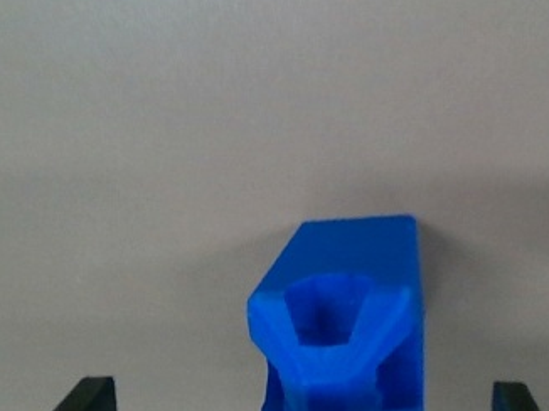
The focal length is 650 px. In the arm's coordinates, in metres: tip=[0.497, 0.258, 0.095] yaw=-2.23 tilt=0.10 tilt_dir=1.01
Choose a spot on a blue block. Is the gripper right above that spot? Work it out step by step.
Blue block: pixel (335, 312)
Going straight down, the gripper lands at: (323, 357)
Offset right in the picture ~ 0.002 m
Offset up in the picture ~ 0.006 m
Picture right, in the arm's axes = (cos(yaw), sin(yaw)) = (cos(-2.23), sin(-2.23)) = (-0.612, -0.790)
Picture up, in the arm's axes = (-sin(yaw), cos(yaw)) = (0.790, -0.612)
Move = offset right * picture right + offset up * picture up = 0.002 * (-0.612, -0.790) + 0.006 * (0.790, -0.612) = (0.004, -0.005) m
Goal = tip + move = (0.497, 0.258) + (0.004, -0.005) = (0.501, 0.253) m
Distance to move = sqrt(0.004**2 + (-0.005)**2) = 0.006 m
Lined up (within 0.02 m)? 0.006 < 0.02, so yes
